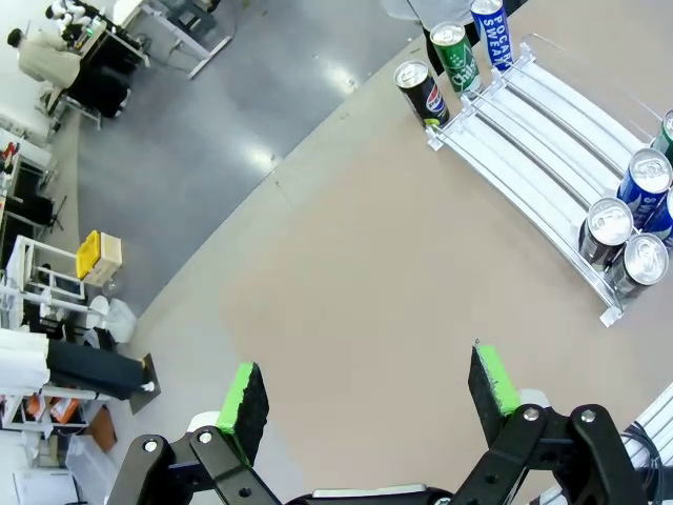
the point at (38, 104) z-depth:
4.11m
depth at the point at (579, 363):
0.39m
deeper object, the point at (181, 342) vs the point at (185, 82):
The point at (185, 82)
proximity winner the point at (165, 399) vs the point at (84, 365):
The point at (84, 365)
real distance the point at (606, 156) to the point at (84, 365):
2.24m
